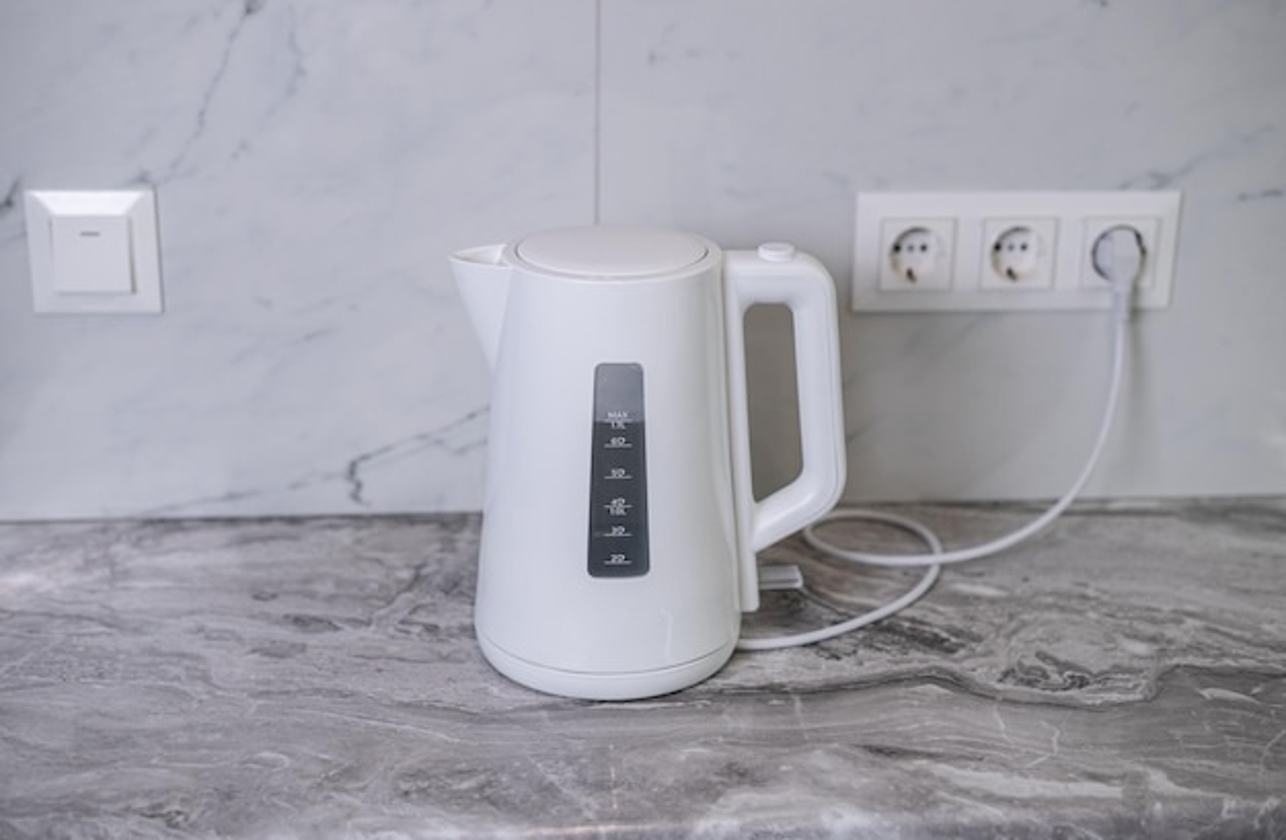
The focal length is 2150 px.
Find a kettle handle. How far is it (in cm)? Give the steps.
Position in the image: (814, 399)
Endpoints: (757, 608), (785, 247)
Apparent size = sqrt((785 - 757)^2 + (608 - 247)^2) = 362 px
Actual size: about 19.6 cm
Distance from the camera = focal length * actual size / apparent size = 2150 * 19.6 / 362 = 116.4 cm
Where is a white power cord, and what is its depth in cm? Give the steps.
Position in the image: (1120, 276)
Endpoints: (771, 650), (1145, 255)
Apparent size = sqrt((1145 - 771)^2 + (650 - 255)^2) = 544 px
Actual size: about 33.7 cm
Distance from the camera = focal length * actual size / apparent size = 2150 * 33.7 / 544 = 133.2 cm
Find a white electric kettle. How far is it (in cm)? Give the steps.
Position in the image: (633, 450)
Endpoints: (600, 697), (666, 233)
Apparent size = sqrt((666 - 600)^2 + (697 - 233)^2) = 469 px
Actual size: about 24.6 cm
Distance from the camera = focal length * actual size / apparent size = 2150 * 24.6 / 469 = 112.8 cm
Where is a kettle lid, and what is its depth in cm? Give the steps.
Position in the image: (613, 251)
Endpoints: (514, 251), (709, 251)
Apparent size = 709 - 514 = 195 px
Actual size: about 10.3 cm
Distance from the camera = focal length * actual size / apparent size = 2150 * 10.3 / 195 = 113.6 cm
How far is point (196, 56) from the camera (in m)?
1.269
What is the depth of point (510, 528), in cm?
114.0
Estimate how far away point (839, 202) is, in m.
1.320
